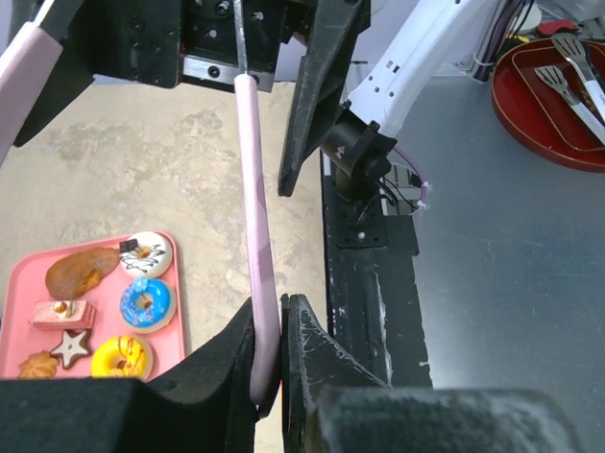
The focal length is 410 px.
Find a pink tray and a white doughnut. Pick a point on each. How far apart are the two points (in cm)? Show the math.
Pink tray: at (23, 341), depth ~ 50.4 cm
White doughnut: at (142, 264), depth ~ 52.6 cm
Gap in the image plane ~ 16.8 cm
Depth gap = 52.6 - 50.4 = 2.2 cm
Straight-line distance = sqrt(gap in the image plane**2 + depth gap**2) = sqrt(16.8**2 + 2.2**2) = 16.9 cm
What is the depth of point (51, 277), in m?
0.52
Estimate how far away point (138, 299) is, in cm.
50.6
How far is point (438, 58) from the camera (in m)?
0.45
